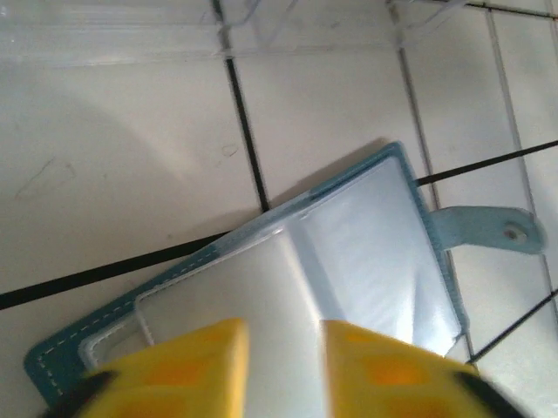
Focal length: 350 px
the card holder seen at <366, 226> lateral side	right
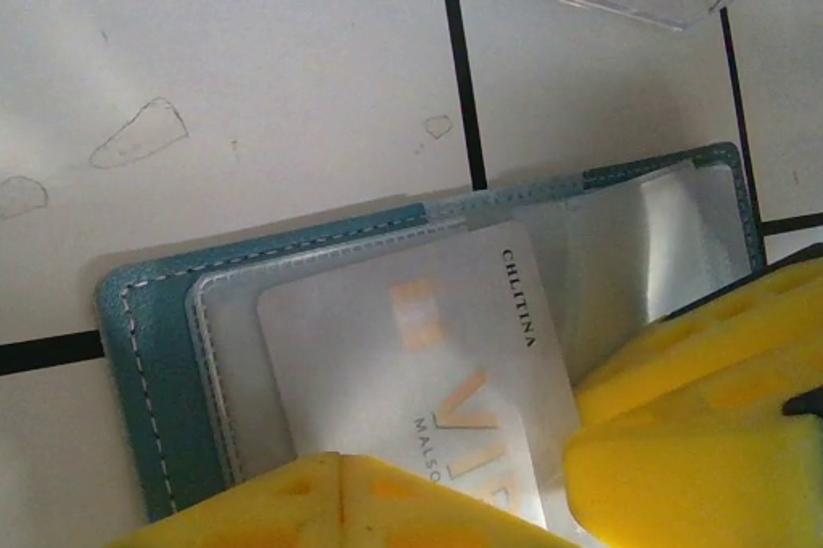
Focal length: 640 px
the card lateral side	right
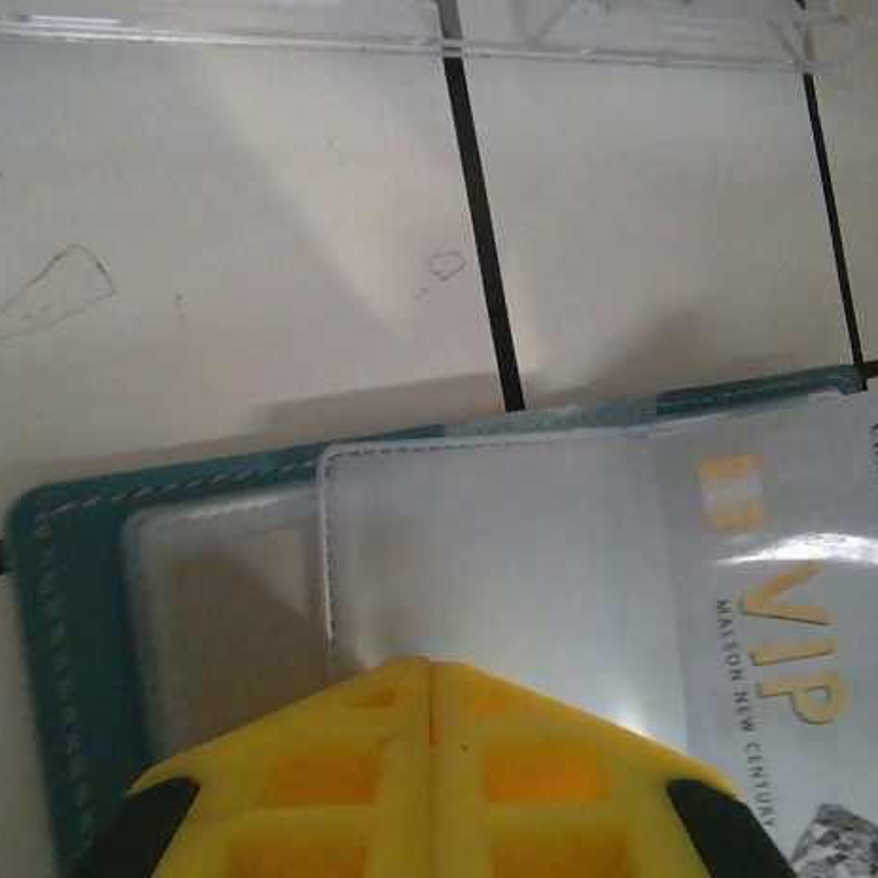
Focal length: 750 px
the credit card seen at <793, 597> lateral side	right
